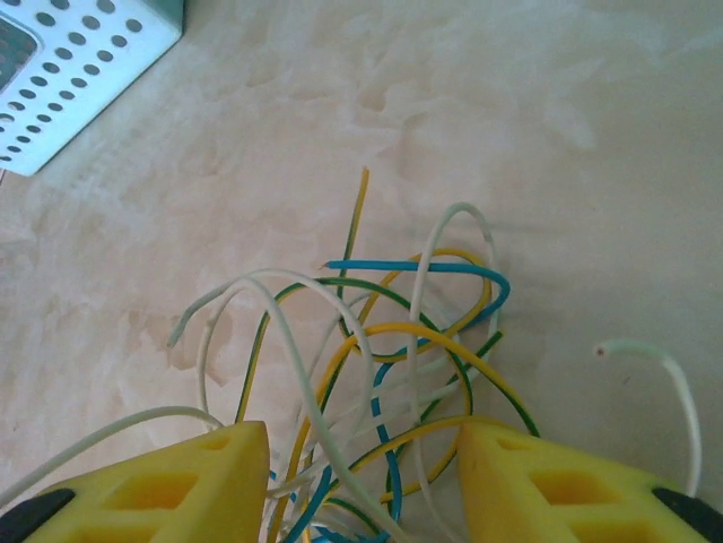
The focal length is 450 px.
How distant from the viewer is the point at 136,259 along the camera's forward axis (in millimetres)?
216

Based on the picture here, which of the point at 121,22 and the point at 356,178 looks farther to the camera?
the point at 121,22

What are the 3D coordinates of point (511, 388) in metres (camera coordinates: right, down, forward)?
(0.033, 0.025, 0.098)

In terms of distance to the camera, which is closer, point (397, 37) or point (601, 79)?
point (601, 79)

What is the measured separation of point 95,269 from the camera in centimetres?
23.9

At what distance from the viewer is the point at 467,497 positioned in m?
0.09

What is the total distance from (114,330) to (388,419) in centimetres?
15.7

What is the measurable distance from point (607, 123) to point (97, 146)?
0.30m

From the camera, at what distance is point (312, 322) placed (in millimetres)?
141

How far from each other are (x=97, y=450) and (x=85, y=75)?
219 millimetres

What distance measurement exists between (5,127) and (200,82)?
0.536 feet

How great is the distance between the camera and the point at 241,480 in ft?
0.24

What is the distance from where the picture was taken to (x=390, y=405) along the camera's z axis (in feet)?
0.38

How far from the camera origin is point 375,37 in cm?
16.3

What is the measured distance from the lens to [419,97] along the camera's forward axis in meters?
0.14

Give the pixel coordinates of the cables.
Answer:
(372,350)

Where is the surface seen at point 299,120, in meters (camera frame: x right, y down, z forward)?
(-0.024, -0.061, 0.174)

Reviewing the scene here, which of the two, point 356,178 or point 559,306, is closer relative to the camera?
point 559,306
